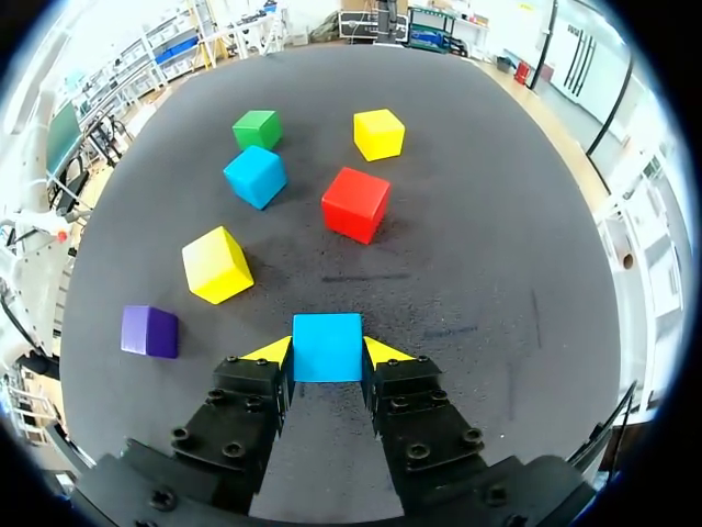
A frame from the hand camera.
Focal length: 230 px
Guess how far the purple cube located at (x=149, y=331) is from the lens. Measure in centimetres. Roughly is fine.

Its depth is about 10 cm.

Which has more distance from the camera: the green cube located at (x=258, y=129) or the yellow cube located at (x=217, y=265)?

The green cube is the more distant one.

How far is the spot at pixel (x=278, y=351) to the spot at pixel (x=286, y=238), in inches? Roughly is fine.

It comes to 3 in.

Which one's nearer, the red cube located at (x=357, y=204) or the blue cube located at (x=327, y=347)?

Looks like the blue cube.

